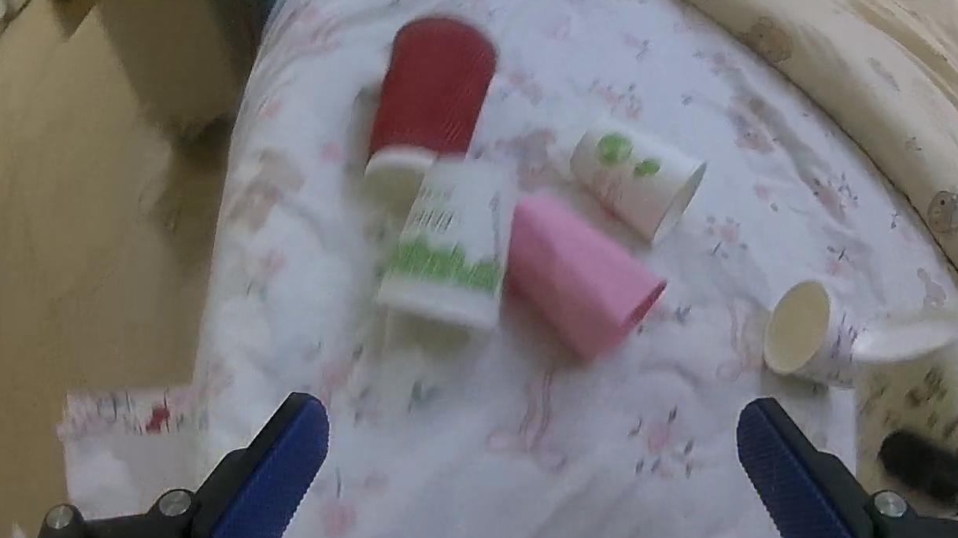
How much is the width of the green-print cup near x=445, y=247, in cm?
5.6 cm
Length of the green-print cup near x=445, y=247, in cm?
8.5 cm
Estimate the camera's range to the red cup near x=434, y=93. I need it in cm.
30.2 cm
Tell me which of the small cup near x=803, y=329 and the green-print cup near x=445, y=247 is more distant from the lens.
The small cup
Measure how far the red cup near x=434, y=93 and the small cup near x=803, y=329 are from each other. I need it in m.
0.296 m
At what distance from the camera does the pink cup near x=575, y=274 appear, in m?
0.263 m
